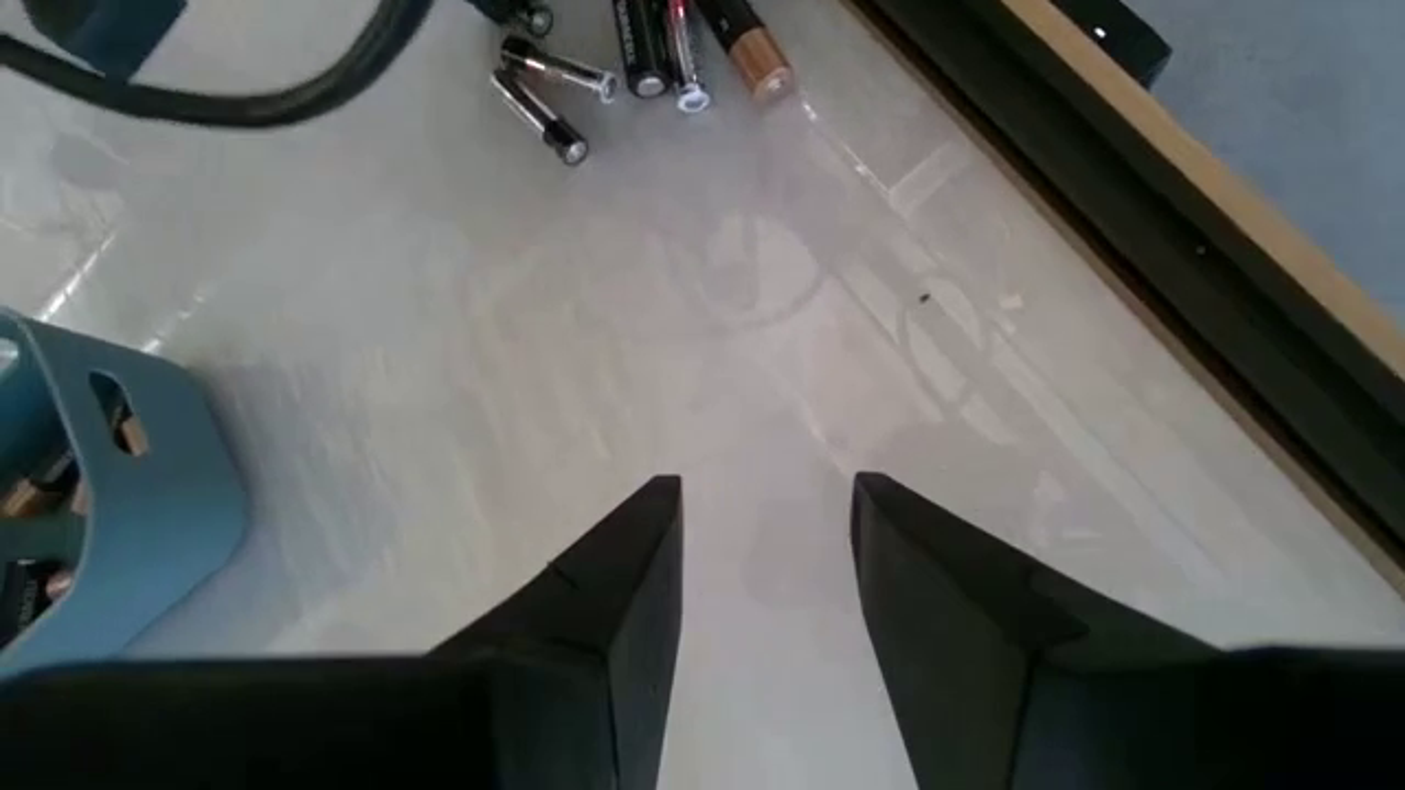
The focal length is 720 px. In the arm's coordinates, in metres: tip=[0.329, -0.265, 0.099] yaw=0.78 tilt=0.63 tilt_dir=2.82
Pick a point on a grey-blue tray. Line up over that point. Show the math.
Grey-blue tray: at (99, 494)
Going straight down, the gripper lands at: (844, 522)
Gap right in the image: about -0.201 m
Gap up in the image: about 0.006 m
Image right, in the arm's axes = (cos(yaw), sin(yaw)) = (cos(0.78), sin(0.78)) = (0.711, 0.703)
Image up, in the arm's axes = (-sin(yaw), cos(yaw)) = (-0.703, 0.711)
Move = gap right * image right + gap up * image up = -0.201 * (0.711, 0.703) + 0.006 * (-0.703, 0.711) = (-0.147, -0.137) m
Target = tip + move = (0.329, -0.265) + (-0.147, -0.137) = (0.182, -0.402) m
Distance to move = sqrt((-0.147)^2 + (-0.137)^2) = 0.201 m
Lined up before the move (within 0.02 m)? 0.201 >= 0.02, so no
